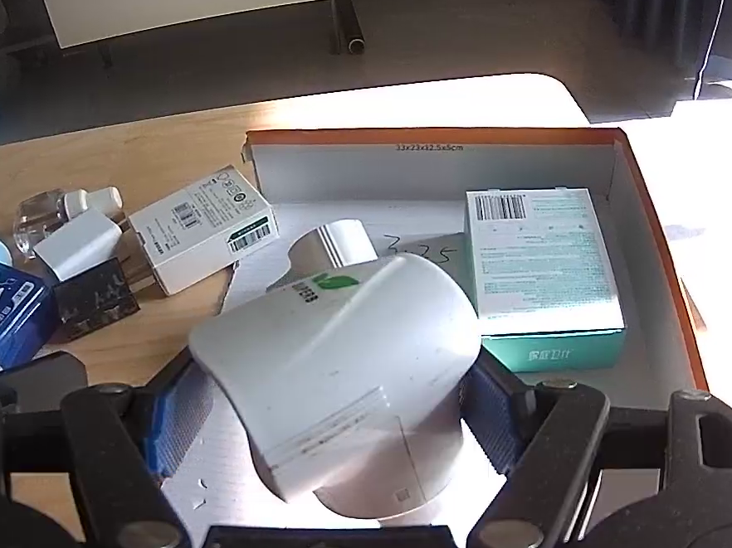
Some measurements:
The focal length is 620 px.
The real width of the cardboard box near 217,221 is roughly 74mm.
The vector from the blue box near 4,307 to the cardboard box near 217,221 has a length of 130mm.
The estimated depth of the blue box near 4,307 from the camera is 304mm.
